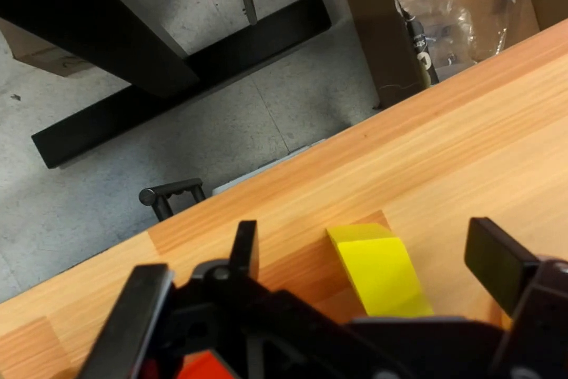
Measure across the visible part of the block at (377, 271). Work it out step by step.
Real size ≈ 2.8 cm
Opposite edges: (352, 284), (409, 257)
Size in pixels = √((409 - 352)² + (284 - 257)²) = 63 px
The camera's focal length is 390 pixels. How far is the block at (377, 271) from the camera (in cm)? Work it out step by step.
Distance = focal length · real size / size in pixels = 390 · 2.8 / 63 = 17.3 cm
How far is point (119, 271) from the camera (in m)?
0.210
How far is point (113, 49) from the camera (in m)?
0.451
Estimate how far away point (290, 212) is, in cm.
21.0
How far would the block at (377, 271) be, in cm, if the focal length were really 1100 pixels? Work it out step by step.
Distance = focal length · real size / size in pixels = 1100 · 2.8 / 63 = 48.9 cm
